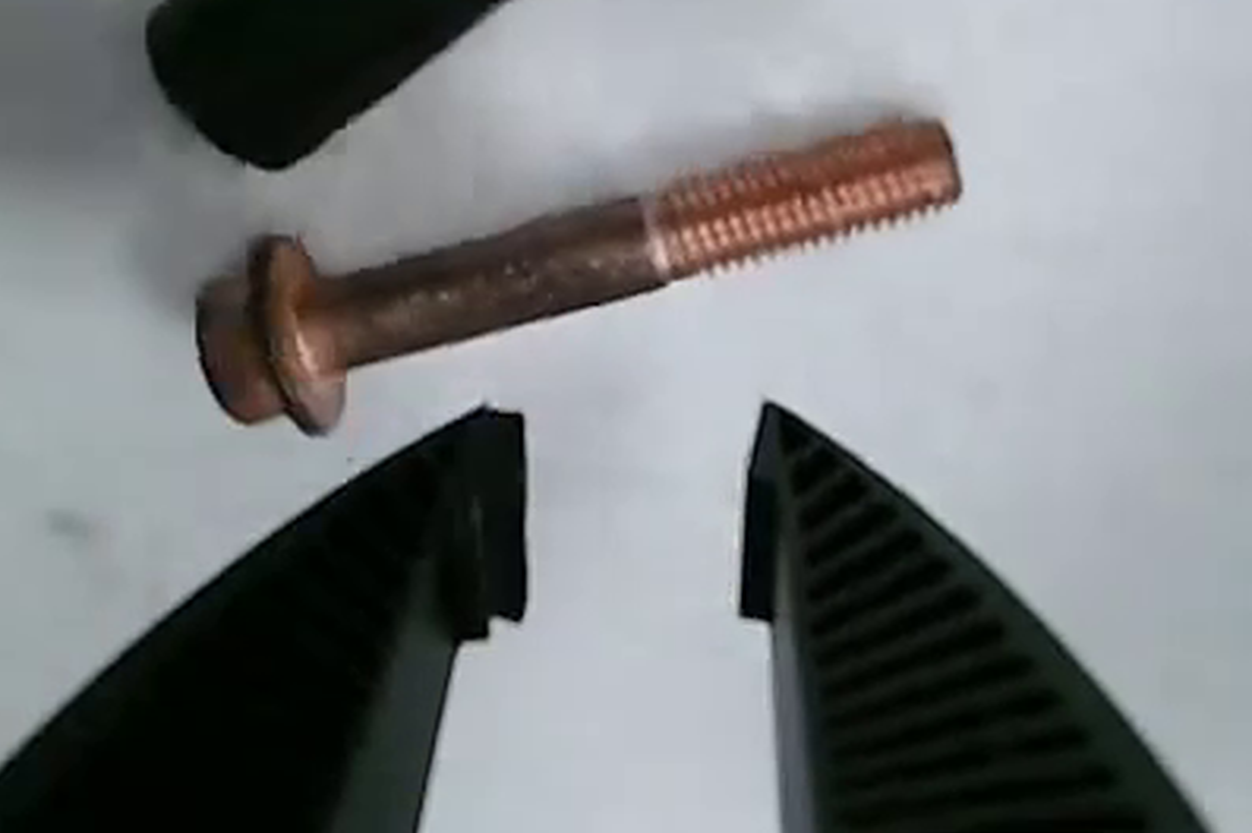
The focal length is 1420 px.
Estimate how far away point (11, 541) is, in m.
0.178
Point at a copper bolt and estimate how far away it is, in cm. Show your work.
Location: (288, 332)
Opposite edges: (199, 353), (878, 226)
Size in pixels = sqrt((878 - 199)^2 + (353 - 226)^2) = 691 px
Real size ≈ 7.1 cm
Depth = focal length * real size / size in pixels = 1420 * 7.1 / 691 = 14.6 cm
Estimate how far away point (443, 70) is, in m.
0.140
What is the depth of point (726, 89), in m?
0.143
